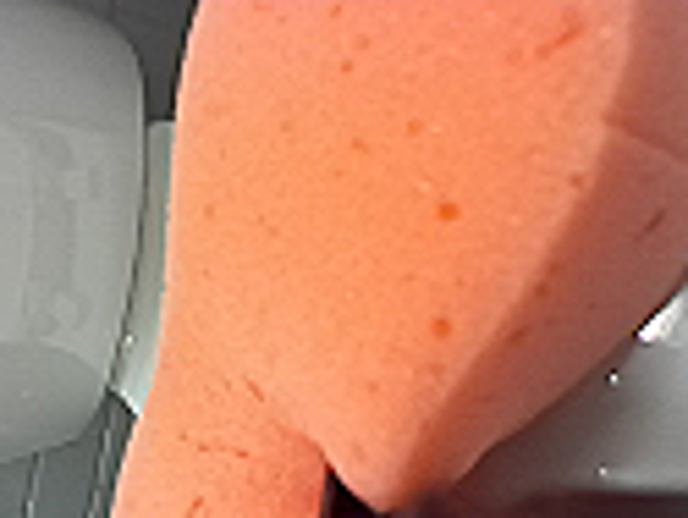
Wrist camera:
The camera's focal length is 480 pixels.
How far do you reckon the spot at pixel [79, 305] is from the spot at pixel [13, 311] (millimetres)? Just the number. 41
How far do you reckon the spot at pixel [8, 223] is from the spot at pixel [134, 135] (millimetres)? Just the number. 103
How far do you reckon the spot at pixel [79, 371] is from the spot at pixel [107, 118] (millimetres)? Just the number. 184
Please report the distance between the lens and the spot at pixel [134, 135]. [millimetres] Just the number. 324
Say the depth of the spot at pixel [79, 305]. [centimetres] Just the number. 31.3
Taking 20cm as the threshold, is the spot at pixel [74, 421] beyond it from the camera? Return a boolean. true
